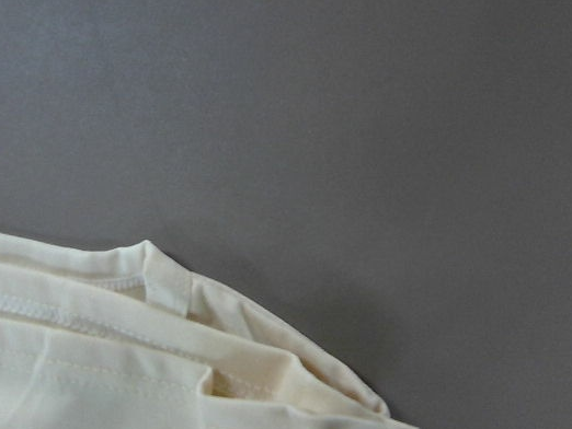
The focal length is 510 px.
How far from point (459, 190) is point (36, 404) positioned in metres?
0.18

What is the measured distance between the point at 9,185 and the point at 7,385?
3.22 inches

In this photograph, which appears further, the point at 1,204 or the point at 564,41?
the point at 1,204

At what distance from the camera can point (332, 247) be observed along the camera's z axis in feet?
0.63

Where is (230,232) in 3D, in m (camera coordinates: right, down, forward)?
(-0.022, 0.007, 0.197)

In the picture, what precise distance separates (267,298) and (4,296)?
108mm

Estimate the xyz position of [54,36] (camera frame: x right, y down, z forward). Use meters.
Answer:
(-0.098, -0.076, 0.213)

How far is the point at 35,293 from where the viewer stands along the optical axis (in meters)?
0.20

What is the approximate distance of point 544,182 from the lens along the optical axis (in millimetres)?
185

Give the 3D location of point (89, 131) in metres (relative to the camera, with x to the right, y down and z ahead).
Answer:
(-0.081, -0.034, 0.208)

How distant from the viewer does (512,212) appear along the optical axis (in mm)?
185

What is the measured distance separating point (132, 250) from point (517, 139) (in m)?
0.15

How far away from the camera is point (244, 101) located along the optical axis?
7.89 inches

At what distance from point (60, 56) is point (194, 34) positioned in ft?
0.19

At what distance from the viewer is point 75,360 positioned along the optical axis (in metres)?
0.20

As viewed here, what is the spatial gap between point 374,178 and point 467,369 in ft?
0.25

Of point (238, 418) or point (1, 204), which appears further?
point (1, 204)

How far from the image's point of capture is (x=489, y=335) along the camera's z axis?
18.3 cm

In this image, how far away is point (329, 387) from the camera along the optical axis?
0.17 metres

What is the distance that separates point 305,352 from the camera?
0.18 m

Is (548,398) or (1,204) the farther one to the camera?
(1,204)
